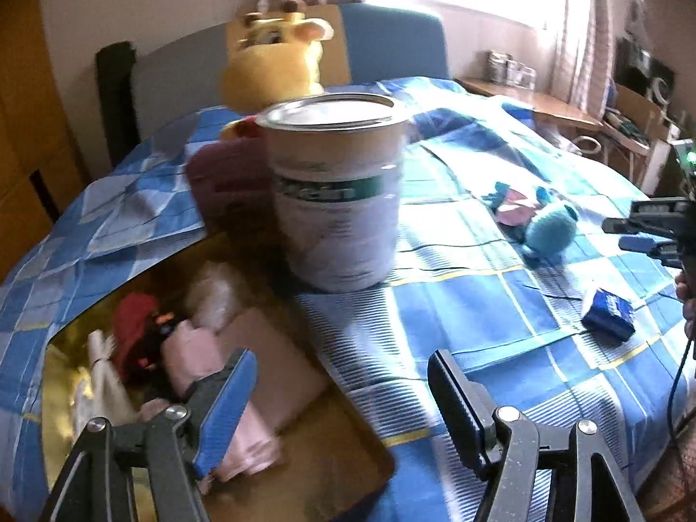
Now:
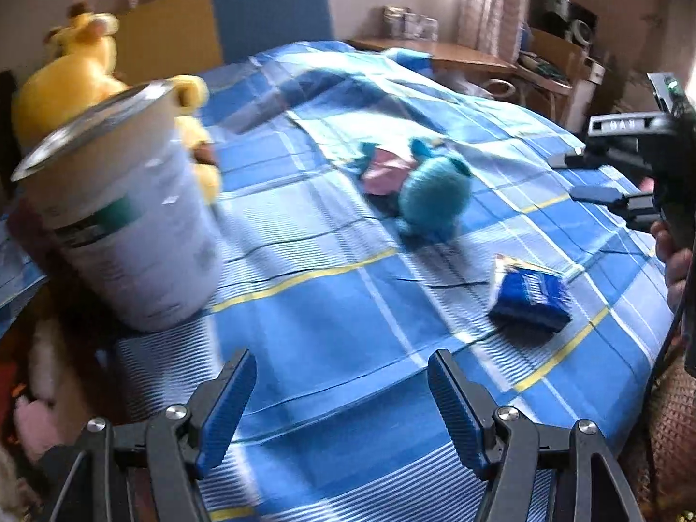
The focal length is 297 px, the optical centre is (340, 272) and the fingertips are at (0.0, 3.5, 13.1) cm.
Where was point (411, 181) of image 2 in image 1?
[537, 218]
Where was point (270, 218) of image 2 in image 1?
[429, 226]
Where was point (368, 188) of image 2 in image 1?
[500, 218]
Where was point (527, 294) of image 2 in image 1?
[608, 307]
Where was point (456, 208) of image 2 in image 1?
[566, 243]
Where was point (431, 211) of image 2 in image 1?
[549, 242]
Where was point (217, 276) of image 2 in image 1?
[393, 260]
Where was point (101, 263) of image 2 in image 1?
[336, 220]
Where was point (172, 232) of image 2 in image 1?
[391, 214]
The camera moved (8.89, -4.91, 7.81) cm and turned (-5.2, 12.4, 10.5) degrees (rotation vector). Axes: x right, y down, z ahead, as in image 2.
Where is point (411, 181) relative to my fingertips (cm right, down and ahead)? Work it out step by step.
Same point in image 1: (537, 218)
Lens distortion: too large to triangulate
Depth ≈ 25.4 cm
Right of the camera ≈ 6.4 cm
Down from the camera ≈ -8.2 cm
From the fingertips = (right, down, depth) - fingertips = (6.4, -8.2, 25.4) - (0.0, 3.5, 13.1) = (6.4, -11.7, 12.3) cm
Is that point where the fingertips would close? no
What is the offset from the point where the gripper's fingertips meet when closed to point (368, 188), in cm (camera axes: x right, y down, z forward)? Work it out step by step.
Same point in image 1: (500, 218)
Lens distortion: too large to triangulate
Depth ≈ 30.8 cm
Right of the camera ≈ 3.0 cm
Down from the camera ≈ -9.0 cm
From the fingertips = (right, down, depth) - fingertips = (3.0, -9.0, 30.8) - (0.0, 3.5, 13.1) = (3.0, -12.5, 17.7) cm
Is that point where the fingertips would close? no
